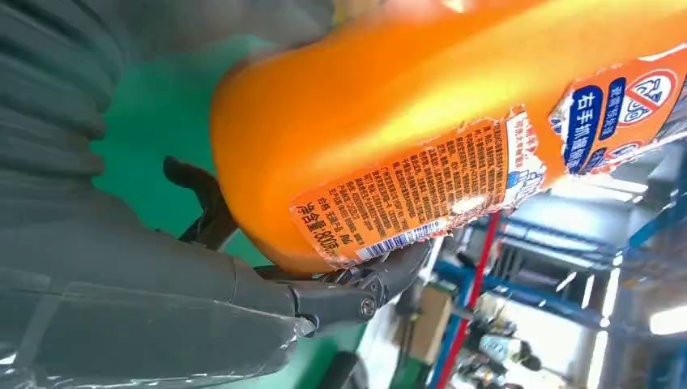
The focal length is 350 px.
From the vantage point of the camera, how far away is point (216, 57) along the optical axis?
303 mm

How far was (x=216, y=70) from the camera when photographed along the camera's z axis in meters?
0.307

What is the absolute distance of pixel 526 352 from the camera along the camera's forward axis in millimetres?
3372
